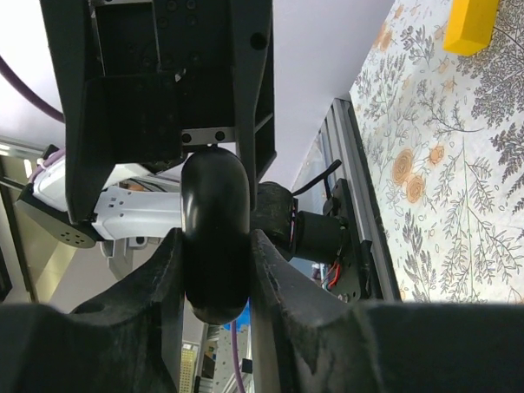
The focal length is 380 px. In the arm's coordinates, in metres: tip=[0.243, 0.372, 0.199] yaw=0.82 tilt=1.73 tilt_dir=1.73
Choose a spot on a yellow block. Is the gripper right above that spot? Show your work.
Yellow block: pixel (475, 0)
Spot straight below the gripper: (218, 235)
Gap right in the image ~ 0.187 m
Gap up in the image ~ 0.190 m
Image right, in the arm's axes = (cos(yaw), sin(yaw)) = (cos(0.82), sin(0.82)) = (0.682, 0.731)
Image up, in the arm's axes = (-sin(yaw), cos(yaw)) = (-0.731, 0.682)
Move = gap right * image right + gap up * image up = 0.187 * (0.682, 0.731) + 0.190 * (-0.731, 0.682) = (-0.011, 0.266) m
New position = tip + move = (0.243, 0.372) + (-0.011, 0.266) = (0.232, 0.638) m
Length of the move = sqrt((-0.011)**2 + 0.266**2) = 0.266 m
Lined up (within 0.02 m)? 0.266 >= 0.02, so no
